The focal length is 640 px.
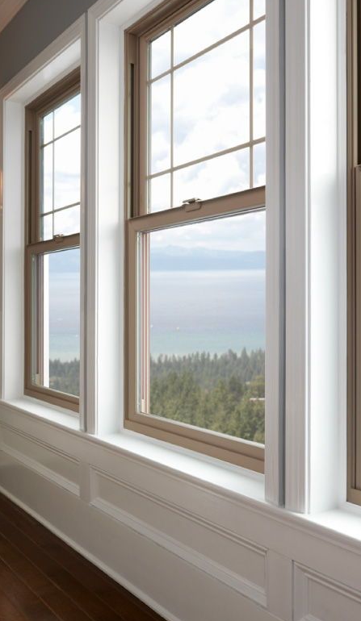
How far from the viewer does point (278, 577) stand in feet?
6.10

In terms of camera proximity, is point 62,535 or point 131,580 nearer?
point 131,580

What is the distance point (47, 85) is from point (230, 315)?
229 cm

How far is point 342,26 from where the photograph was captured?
182 cm

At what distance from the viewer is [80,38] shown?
10.3ft

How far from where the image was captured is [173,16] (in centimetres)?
275

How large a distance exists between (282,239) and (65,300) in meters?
2.14

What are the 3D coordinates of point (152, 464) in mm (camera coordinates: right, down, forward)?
(-110, 599, 2479)

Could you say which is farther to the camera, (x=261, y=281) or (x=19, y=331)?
(x=19, y=331)

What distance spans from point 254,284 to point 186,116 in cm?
84

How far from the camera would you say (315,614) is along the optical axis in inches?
69.1

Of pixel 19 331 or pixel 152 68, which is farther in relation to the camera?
pixel 19 331

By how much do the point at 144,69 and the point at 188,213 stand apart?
863 mm

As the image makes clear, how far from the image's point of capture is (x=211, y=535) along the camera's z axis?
2.17m

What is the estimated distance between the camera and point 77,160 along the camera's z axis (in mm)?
3648

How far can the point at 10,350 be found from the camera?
4255 mm

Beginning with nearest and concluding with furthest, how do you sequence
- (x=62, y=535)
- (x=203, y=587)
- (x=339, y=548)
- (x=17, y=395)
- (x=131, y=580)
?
(x=339, y=548) → (x=203, y=587) → (x=131, y=580) → (x=62, y=535) → (x=17, y=395)

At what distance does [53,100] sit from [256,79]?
205 centimetres

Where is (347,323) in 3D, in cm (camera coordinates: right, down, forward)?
(48, 4, 182)

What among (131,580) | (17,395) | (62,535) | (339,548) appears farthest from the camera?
(17,395)

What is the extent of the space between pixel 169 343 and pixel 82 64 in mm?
1440

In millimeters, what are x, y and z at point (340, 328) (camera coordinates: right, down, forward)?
(458, 52, 1822)

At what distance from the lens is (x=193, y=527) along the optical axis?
227cm
